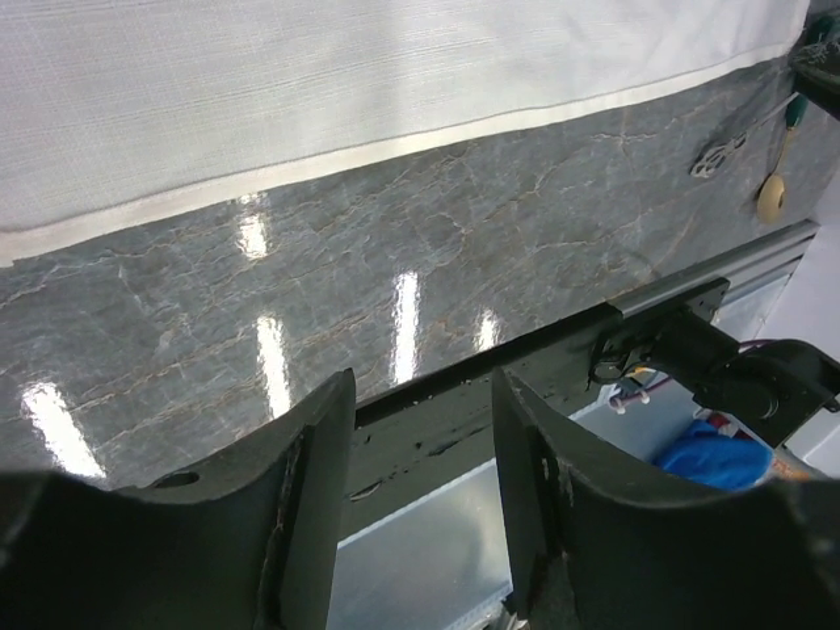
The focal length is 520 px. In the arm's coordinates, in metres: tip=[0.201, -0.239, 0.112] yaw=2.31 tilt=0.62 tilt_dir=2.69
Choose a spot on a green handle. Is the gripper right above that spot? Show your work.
Green handle: pixel (818, 32)
Going straight down, the gripper lands at: (285, 234)
Gap right in the image: about 0.406 m
Gap up in the image: about 0.040 m
Image right, in the arm's axes = (cos(yaw), sin(yaw)) = (cos(2.31), sin(2.31)) = (-0.674, 0.739)
Image up, in the arm's axes = (-sin(yaw), cos(yaw)) = (-0.739, -0.674)
Move = gap right * image right + gap up * image up = 0.406 * (-0.674, 0.739) + 0.040 * (-0.739, -0.674) = (-0.303, 0.273) m
Goal = tip + move = (0.201, -0.239) + (-0.303, 0.273) = (-0.102, 0.034) m
Length of the move = sqrt((-0.303)^2 + 0.273^2) = 0.408 m
Lined up (within 0.02 m)? 0.408 >= 0.02, so no
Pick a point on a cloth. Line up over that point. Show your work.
Cloth: pixel (150, 110)
Going straight down, the gripper lands at: (285, 234)
Gap right in the image: about -0.037 m
Gap up in the image: about 0.058 m
Image right, in the arm's axes = (cos(yaw), sin(yaw)) = (cos(2.31), sin(2.31)) = (-0.674, 0.739)
Image up, in the arm's axes = (-sin(yaw), cos(yaw)) = (-0.739, -0.674)
Move = gap right * image right + gap up * image up = -0.037 * (-0.674, 0.739) + 0.058 * (-0.739, -0.674) = (-0.018, -0.066) m
Goal = tip + move = (0.201, -0.239) + (-0.018, -0.066) = (0.183, -0.305) m
Length of the move = sqrt((-0.018)^2 + (-0.066)^2) = 0.068 m
Lined up already (within 0.02 m)? 0.068 >= 0.02, so no
